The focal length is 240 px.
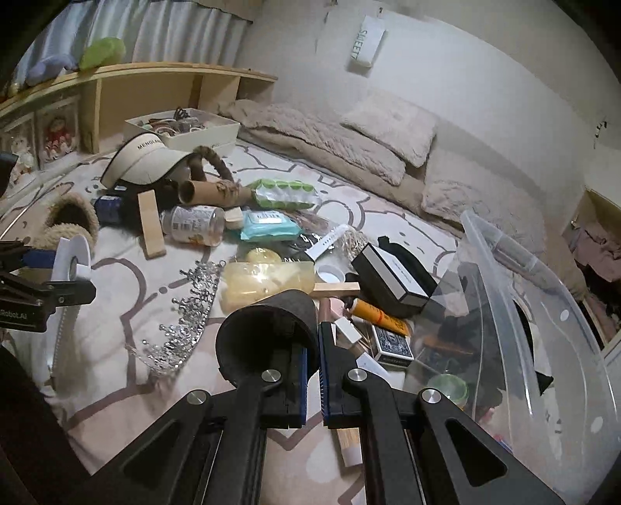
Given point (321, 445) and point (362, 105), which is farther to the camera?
point (362, 105)

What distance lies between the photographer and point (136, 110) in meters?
0.651

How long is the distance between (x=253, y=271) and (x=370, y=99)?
102.7 cm

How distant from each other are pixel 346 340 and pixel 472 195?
2.678ft

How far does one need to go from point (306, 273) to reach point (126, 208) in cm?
34.4

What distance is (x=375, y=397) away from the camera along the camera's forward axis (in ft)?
0.200

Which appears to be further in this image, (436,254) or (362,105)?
(362,105)

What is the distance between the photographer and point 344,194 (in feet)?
2.317

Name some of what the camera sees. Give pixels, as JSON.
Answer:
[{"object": "wooden shelf", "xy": [156, 81]}, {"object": "pale wall", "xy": [484, 77]}]

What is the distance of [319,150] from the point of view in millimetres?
818

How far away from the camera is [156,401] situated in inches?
7.00

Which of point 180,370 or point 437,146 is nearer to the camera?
point 180,370

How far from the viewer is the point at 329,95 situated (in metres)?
1.048

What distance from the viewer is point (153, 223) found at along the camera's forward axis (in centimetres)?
33.2

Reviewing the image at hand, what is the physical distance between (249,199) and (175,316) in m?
0.330

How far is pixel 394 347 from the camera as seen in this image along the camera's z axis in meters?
0.305

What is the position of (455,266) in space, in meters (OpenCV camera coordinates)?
(0.205, -0.002, 0.301)

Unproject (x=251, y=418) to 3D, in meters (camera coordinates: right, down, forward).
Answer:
(-0.016, 0.040, 0.053)
